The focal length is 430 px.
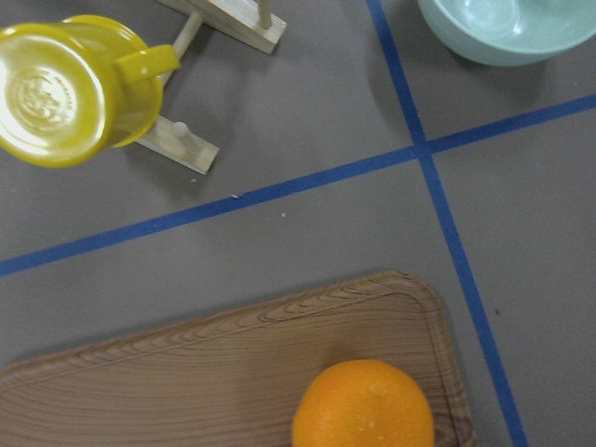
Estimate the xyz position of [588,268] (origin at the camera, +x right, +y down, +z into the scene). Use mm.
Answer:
(199, 30, 296)

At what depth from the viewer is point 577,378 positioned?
28.6 cm

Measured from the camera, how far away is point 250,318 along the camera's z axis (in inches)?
10.80

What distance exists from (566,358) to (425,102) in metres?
0.199

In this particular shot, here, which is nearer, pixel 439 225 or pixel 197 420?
pixel 197 420

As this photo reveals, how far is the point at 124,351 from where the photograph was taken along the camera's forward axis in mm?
269

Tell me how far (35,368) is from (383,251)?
23.4 centimetres

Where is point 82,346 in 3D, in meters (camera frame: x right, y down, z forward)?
(-0.137, 0.077, 0.275)

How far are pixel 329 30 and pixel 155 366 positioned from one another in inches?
10.21

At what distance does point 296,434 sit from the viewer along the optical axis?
0.743ft

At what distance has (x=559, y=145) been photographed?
0.307 meters

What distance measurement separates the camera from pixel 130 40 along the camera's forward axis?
0.233m

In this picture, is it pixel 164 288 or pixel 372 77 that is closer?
pixel 164 288

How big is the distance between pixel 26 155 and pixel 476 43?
0.825ft

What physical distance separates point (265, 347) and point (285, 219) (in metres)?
0.086

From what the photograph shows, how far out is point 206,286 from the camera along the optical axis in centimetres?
28.9

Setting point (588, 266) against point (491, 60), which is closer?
point (491, 60)

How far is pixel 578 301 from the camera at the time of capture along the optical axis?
293 mm

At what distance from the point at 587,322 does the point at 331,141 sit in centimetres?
21.3

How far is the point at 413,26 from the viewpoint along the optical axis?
0.316 metres

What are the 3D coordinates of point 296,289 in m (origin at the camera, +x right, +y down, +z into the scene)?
(-0.001, 0.043, 0.289)
